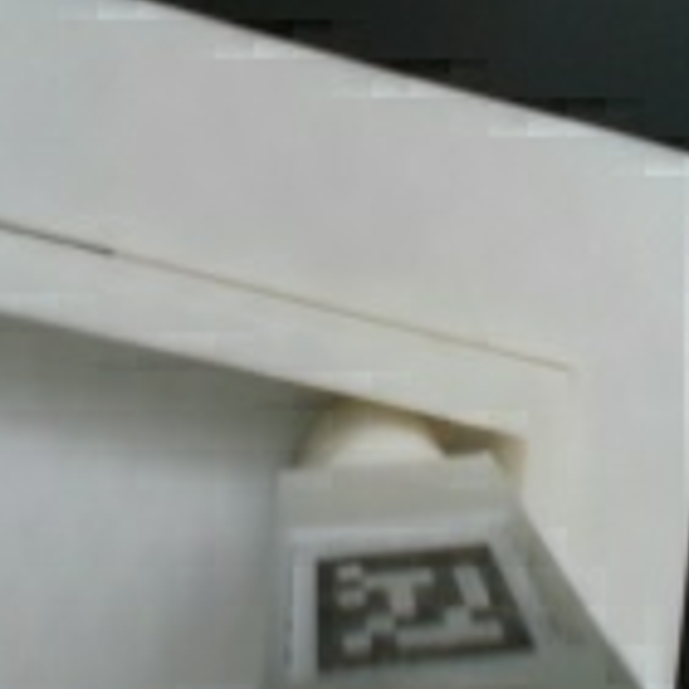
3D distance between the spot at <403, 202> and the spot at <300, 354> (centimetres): 1.9
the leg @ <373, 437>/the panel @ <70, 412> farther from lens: panel
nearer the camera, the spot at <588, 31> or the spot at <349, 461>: spot at <349, 461>
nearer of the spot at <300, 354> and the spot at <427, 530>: spot at <427, 530>
